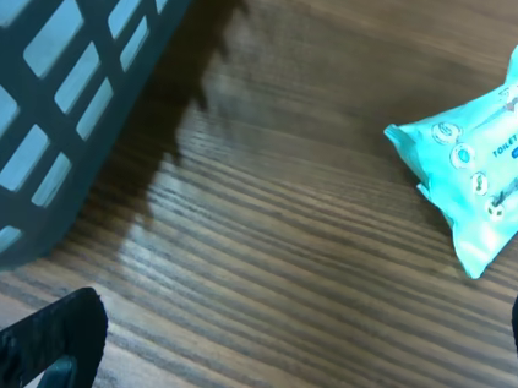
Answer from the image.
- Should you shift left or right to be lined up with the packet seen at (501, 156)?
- Looks like right.
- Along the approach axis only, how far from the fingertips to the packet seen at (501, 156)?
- 0.111 m or so.
